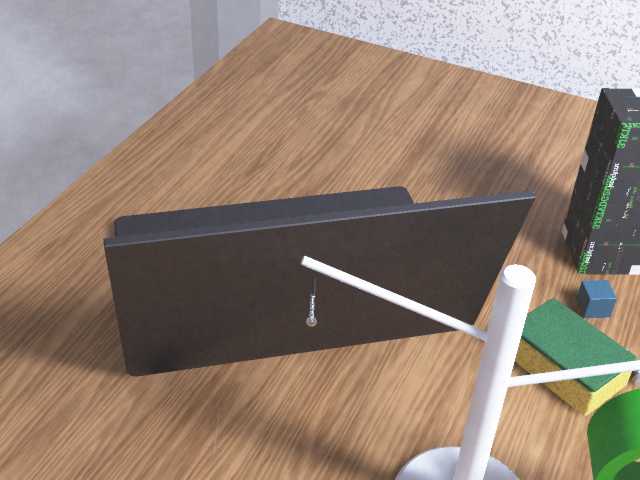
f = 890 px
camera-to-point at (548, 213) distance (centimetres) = 104.6
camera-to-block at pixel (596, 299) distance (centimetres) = 89.6
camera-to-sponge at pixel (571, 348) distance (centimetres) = 82.6
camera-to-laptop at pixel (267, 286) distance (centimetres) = 74.5
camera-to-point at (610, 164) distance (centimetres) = 87.4
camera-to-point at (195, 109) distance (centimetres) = 119.0
